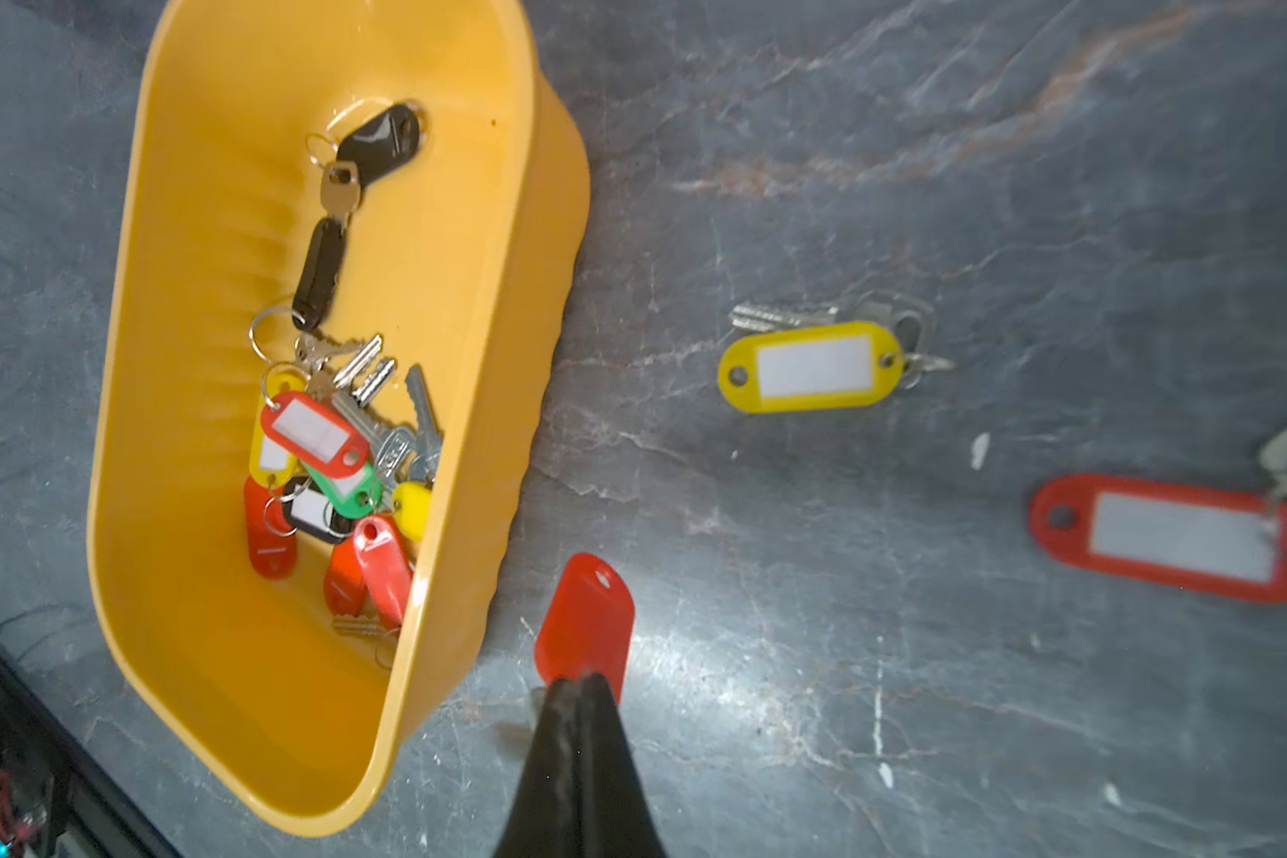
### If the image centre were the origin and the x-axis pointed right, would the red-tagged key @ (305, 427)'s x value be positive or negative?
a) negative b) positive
a)

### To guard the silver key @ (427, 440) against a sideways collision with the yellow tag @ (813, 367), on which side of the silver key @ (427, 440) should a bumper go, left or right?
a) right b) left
a)

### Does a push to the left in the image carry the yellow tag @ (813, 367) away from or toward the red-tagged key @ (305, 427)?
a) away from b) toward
b)

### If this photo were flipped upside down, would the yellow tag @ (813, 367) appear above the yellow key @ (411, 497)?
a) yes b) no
b)

